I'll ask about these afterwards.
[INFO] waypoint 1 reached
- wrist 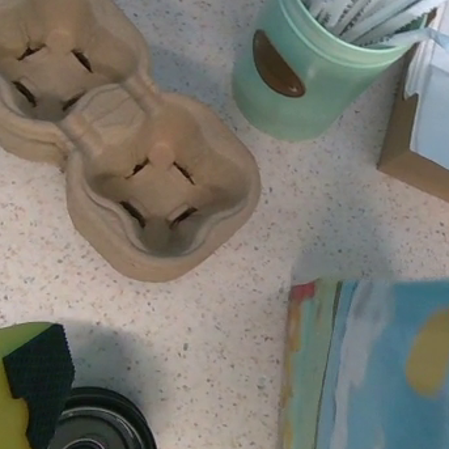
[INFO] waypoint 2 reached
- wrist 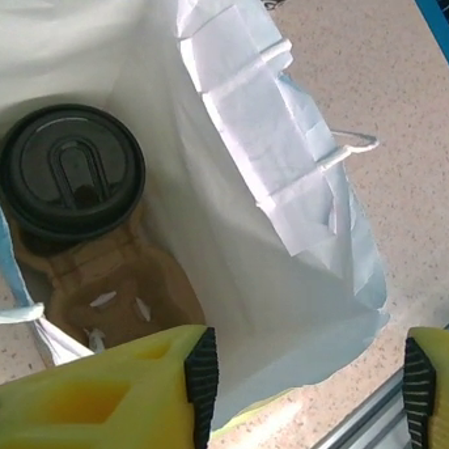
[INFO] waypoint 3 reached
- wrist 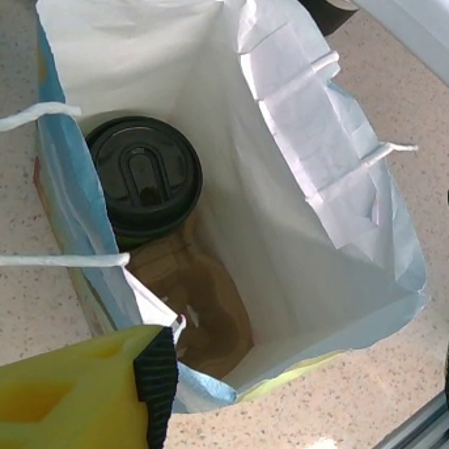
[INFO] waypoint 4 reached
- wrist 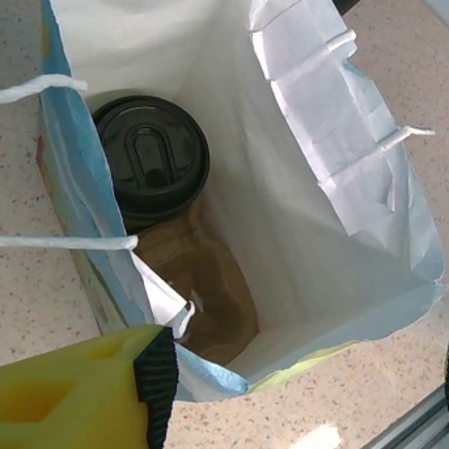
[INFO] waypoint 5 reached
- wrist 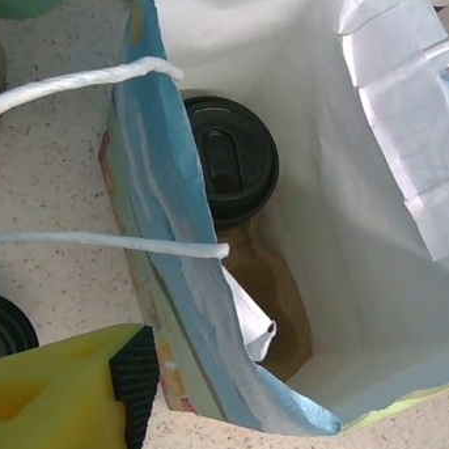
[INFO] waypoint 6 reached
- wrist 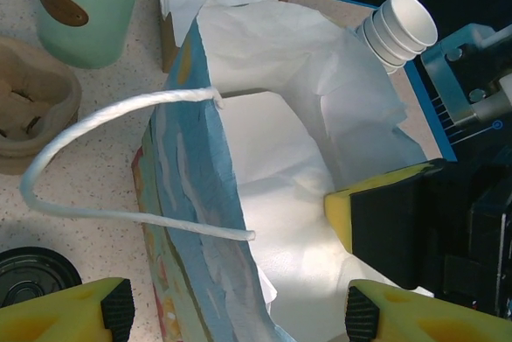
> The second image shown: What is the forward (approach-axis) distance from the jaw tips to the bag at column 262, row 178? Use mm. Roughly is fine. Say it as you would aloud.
one hundred sixty-nine millimetres
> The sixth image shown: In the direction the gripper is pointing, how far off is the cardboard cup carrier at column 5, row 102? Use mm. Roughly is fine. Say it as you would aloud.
two hundred forty-five millimetres
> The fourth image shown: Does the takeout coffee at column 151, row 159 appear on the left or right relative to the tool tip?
left
